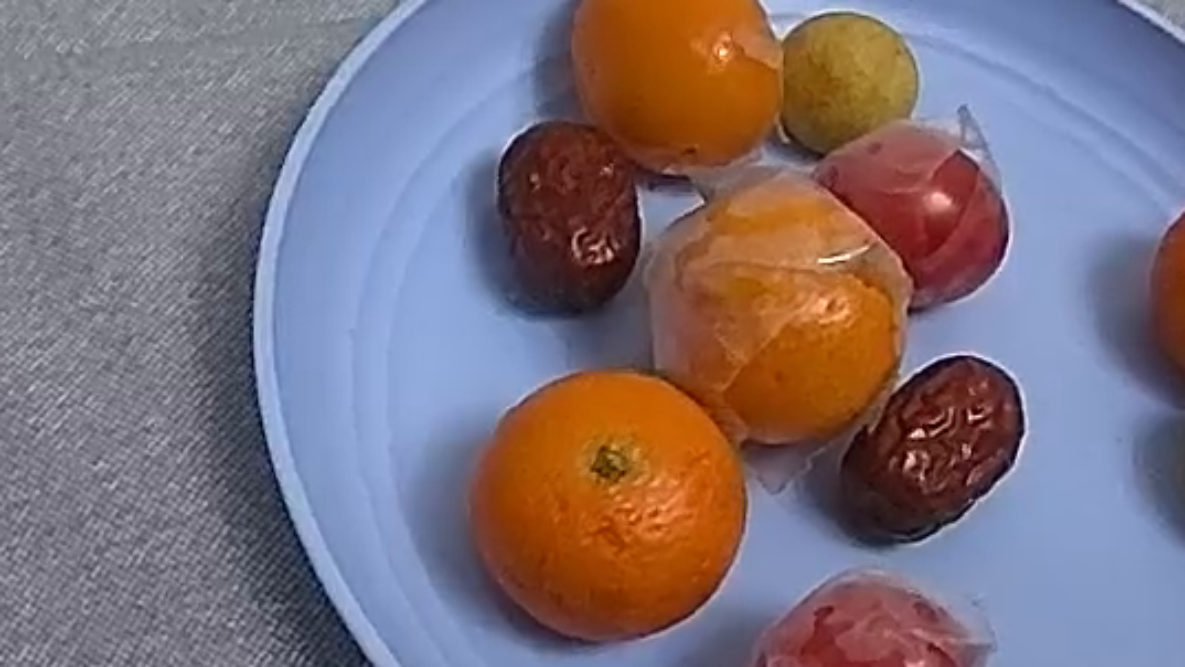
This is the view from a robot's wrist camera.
### How wide does the hand have to open to take the orange at 603,502?
(A) 2.6cm
(B) 1.2cm
(C) 1.8cm
(D) 3.7cm
D

### Tell me the distance between the camera and the blue plate at 1179,661.
(A) 7.8cm
(B) 13.7cm
(C) 24.2cm
C

### Distance of the orange at 603,502 relative to the blue plate at 1179,661?
(A) 19.6cm
(B) 10.2cm
B

